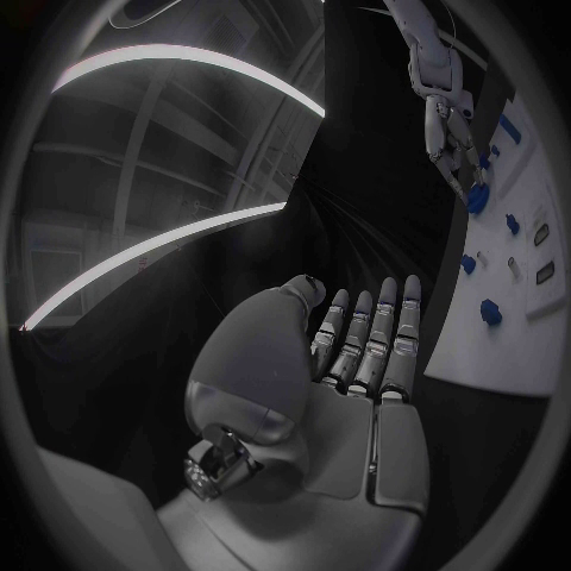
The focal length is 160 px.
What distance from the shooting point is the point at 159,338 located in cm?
51.3

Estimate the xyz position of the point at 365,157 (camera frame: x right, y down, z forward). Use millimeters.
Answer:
(678, -901, 1170)

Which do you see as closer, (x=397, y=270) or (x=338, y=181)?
(x=397, y=270)

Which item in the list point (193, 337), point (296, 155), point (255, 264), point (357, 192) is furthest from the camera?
point (296, 155)

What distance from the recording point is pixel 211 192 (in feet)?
7.072

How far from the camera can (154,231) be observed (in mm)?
1771

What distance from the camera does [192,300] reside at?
0.668m

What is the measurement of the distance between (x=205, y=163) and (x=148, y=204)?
2.838 feet

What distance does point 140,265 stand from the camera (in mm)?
1479

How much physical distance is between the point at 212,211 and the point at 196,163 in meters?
0.722

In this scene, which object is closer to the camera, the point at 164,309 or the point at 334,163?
the point at 164,309

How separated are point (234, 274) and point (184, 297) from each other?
0.936 ft

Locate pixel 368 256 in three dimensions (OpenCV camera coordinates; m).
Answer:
(0.582, -0.175, 1.104)

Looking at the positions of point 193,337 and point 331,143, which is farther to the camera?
point 331,143

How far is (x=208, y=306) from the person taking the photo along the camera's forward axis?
687 mm

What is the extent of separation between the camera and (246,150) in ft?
7.111

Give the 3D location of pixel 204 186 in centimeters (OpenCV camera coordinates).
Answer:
(-119.9, -114.3, 198.9)

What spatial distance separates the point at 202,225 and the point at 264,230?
2.465 feet

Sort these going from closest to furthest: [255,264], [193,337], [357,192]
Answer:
[193,337] → [255,264] → [357,192]

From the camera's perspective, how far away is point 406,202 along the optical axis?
106.1cm

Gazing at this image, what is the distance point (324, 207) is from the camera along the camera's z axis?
1324 mm

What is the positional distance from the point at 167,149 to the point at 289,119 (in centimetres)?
213.9

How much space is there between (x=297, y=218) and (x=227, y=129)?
1568 mm
